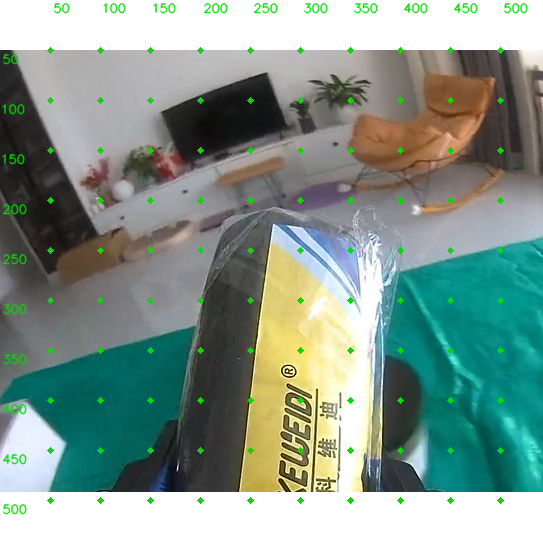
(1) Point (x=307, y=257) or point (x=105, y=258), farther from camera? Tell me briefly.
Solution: Point (x=105, y=258) is further away.
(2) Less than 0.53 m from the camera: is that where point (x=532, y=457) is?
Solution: yes
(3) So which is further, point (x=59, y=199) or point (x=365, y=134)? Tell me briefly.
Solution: Point (x=59, y=199).
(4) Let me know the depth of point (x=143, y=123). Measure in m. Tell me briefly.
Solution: Roughly 2.64 m from the viewpoint.
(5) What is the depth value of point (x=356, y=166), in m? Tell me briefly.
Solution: Looks like 2.58 m.
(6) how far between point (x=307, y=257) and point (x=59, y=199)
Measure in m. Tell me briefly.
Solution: Around 3.33 m.
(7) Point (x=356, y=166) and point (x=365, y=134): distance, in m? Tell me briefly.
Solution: Roughly 0.65 m.
